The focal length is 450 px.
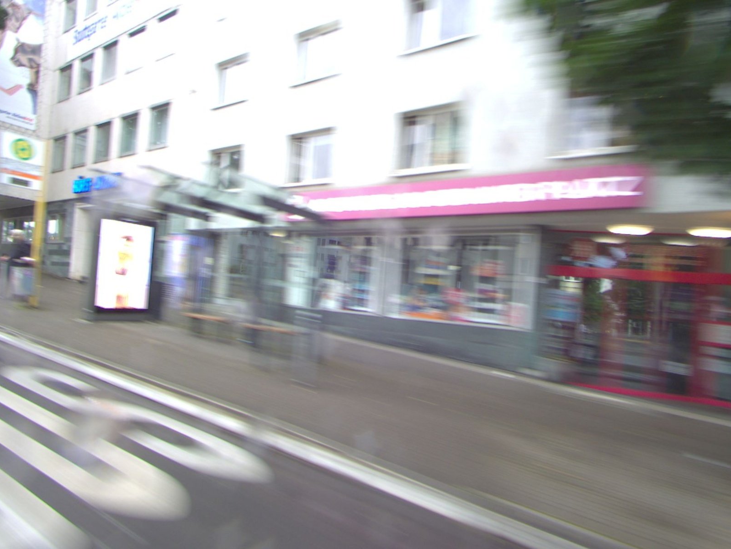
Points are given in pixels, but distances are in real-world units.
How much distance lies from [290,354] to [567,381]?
552cm

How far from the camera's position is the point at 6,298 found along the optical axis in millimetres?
9939

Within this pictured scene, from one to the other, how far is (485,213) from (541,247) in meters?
1.29

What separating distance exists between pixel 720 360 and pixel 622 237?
111 inches

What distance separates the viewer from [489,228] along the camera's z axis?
9721 millimetres

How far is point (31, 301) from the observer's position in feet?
30.7

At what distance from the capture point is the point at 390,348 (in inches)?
392

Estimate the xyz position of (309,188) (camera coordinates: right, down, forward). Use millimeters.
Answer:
(-1435, -2124, 11605)

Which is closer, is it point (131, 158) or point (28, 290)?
point (28, 290)

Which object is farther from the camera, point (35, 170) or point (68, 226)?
point (68, 226)

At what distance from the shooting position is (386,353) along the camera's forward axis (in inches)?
367

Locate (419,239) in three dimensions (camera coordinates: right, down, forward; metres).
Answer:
(1.50, -0.93, 12.74)

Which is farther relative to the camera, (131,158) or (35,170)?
(131,158)

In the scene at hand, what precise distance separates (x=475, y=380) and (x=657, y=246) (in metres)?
6.48

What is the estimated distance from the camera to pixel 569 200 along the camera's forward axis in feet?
26.3

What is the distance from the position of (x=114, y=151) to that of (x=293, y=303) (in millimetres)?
10337

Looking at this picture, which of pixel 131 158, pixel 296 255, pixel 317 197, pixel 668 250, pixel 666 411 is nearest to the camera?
pixel 666 411

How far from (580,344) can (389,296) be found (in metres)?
6.78

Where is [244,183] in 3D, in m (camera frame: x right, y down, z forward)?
(-3.48, -2.52, 12.95)

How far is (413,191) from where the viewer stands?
9719mm

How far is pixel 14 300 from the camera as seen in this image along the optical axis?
974 centimetres

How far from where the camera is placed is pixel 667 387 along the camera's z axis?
991 centimetres

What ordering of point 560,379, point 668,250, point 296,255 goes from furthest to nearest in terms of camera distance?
point 296,255 > point 668,250 > point 560,379
